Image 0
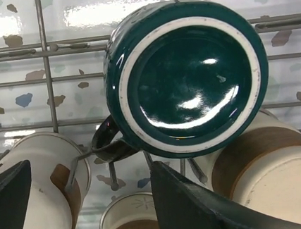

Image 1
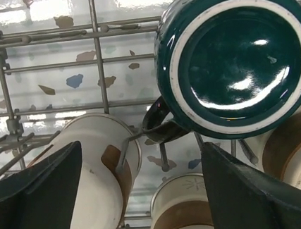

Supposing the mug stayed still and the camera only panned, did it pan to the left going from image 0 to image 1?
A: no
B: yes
B
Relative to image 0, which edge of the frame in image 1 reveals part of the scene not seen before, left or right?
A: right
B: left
B
